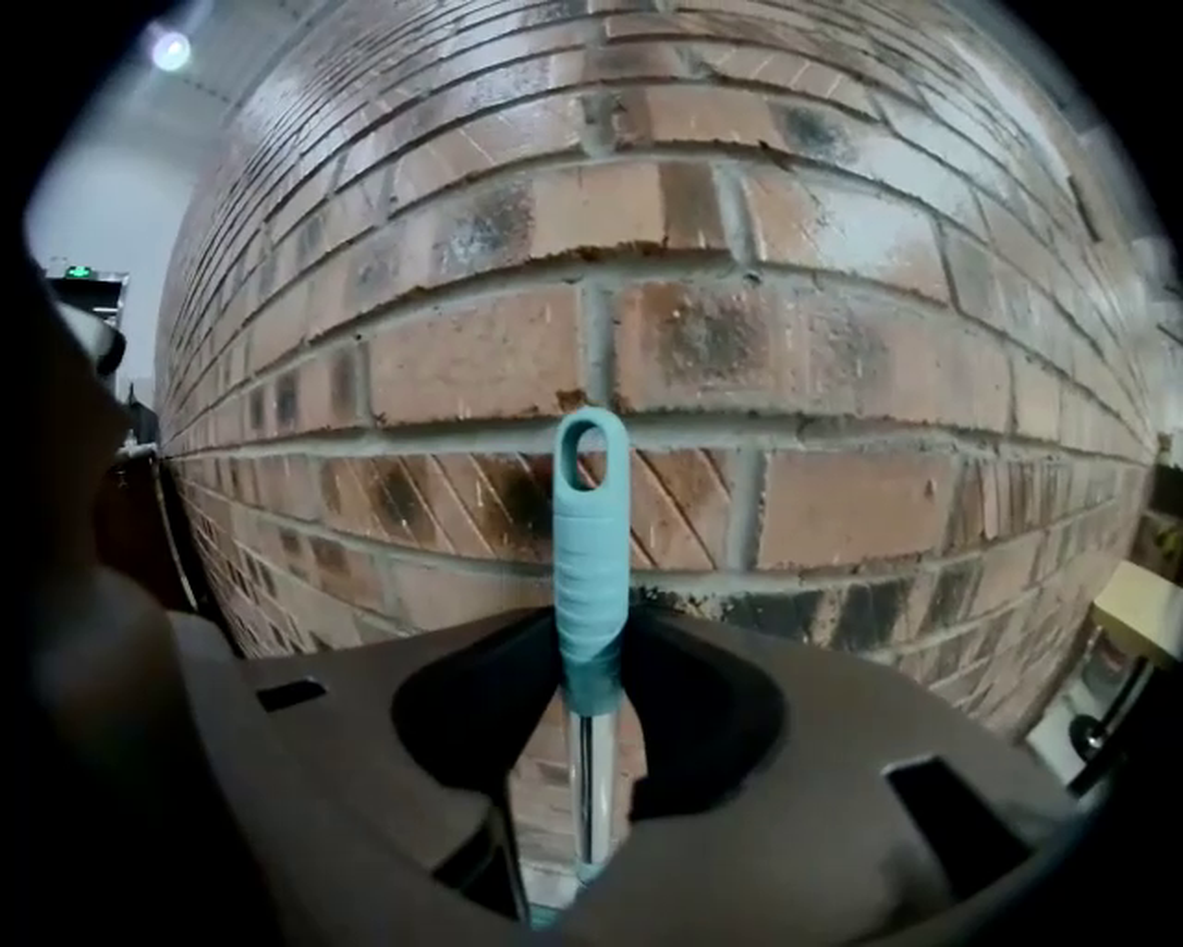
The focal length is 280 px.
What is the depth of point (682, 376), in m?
0.095
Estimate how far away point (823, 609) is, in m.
0.099
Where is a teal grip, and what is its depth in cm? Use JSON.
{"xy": [588, 515], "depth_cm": 8.2}
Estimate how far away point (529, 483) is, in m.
0.118
